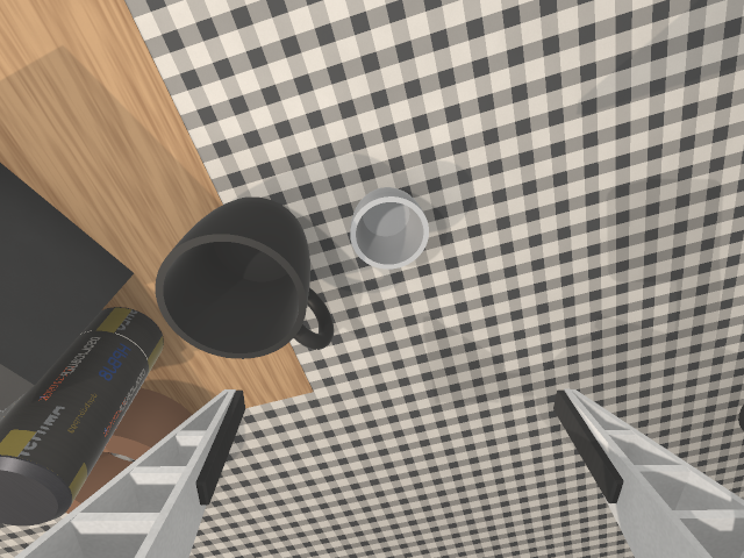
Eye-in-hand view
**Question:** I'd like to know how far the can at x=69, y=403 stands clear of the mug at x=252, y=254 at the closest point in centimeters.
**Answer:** approx. 6.3 centimeters

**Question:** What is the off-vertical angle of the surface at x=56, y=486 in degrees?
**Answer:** approx. 45°

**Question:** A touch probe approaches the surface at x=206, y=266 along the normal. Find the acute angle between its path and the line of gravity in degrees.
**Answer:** approx. 81°

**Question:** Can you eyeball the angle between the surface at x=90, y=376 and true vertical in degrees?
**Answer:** approx. 0°

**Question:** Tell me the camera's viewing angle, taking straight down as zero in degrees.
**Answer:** approx. 30°

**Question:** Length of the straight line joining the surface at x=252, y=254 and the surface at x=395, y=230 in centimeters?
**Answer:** approx. 9.8 centimeters

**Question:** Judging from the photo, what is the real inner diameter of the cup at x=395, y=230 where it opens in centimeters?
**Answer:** approx. 4.0 centimeters

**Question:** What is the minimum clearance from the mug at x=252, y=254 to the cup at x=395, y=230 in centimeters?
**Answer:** approx. 2.7 centimeters

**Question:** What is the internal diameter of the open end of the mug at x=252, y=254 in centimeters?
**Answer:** approx. 7.1 centimeters

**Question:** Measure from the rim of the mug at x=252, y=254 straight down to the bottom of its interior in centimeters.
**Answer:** approx. 7.1 centimeters

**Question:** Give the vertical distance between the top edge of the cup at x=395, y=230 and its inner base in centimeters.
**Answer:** approx. 3.1 centimeters

